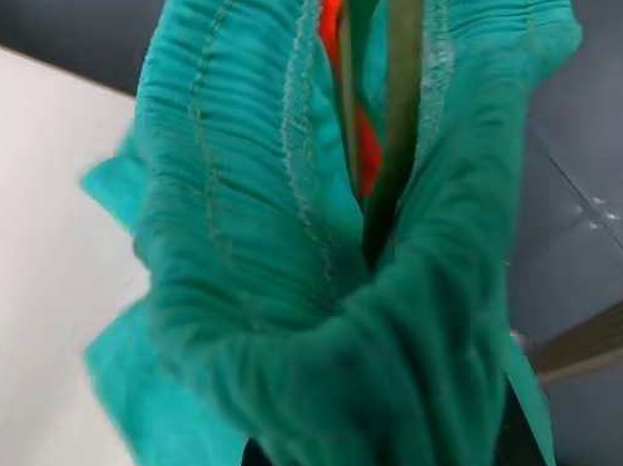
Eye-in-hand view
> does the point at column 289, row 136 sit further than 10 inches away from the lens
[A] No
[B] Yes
[A]
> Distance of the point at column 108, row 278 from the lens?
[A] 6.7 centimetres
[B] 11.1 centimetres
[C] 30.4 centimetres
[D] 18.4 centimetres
[C]
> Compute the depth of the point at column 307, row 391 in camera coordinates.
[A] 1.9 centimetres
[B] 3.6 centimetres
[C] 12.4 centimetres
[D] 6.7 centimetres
[D]
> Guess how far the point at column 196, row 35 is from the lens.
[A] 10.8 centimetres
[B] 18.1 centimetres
[A]
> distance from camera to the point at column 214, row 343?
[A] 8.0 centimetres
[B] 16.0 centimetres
[A]
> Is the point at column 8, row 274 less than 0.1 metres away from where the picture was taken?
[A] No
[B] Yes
[A]
